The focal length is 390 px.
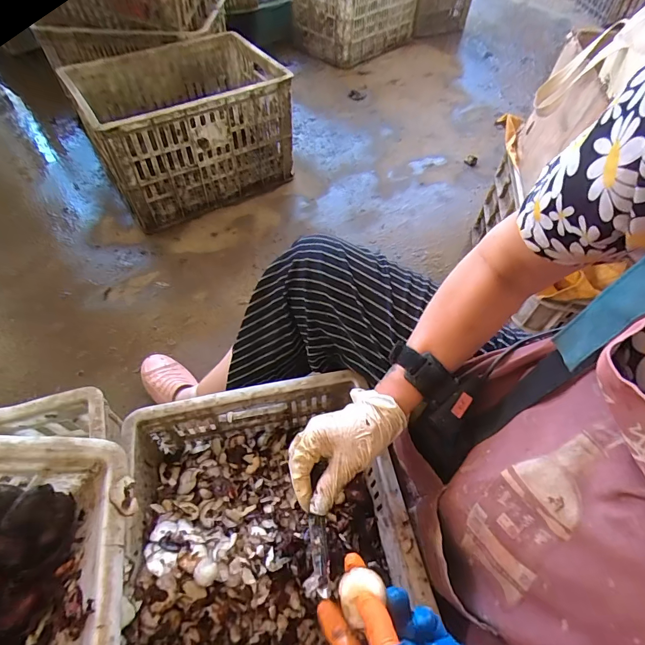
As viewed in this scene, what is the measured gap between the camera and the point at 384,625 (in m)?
0.279

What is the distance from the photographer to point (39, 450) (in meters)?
0.326

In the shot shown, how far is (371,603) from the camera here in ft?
0.958

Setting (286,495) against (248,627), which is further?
(286,495)

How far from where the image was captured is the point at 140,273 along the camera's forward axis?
101.4 cm

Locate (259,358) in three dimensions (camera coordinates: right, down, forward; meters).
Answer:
(-0.095, 0.054, 0.584)

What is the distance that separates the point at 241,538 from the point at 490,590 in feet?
0.872

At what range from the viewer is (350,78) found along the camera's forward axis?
5.637 ft

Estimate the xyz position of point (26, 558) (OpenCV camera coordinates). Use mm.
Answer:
(-271, 216, 358)

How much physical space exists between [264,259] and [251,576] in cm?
76.1

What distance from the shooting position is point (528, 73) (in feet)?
5.774

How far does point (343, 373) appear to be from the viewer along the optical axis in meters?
0.534

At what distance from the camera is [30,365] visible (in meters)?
0.827

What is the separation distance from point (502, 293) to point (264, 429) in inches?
15.79

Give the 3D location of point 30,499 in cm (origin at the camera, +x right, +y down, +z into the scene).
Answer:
(-25.6, 15.5, 34.2)

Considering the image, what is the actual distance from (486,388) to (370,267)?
0.197m

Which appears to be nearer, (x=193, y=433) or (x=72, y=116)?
(x=193, y=433)

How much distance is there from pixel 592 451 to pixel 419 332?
17.4 cm

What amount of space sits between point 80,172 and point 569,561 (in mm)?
1548

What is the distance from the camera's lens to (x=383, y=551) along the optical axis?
49.5cm

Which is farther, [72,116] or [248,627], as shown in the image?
[72,116]

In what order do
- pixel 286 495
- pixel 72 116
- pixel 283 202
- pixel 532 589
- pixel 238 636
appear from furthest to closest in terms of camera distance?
pixel 72 116
pixel 283 202
pixel 286 495
pixel 238 636
pixel 532 589

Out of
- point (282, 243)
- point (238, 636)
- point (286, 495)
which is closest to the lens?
point (238, 636)
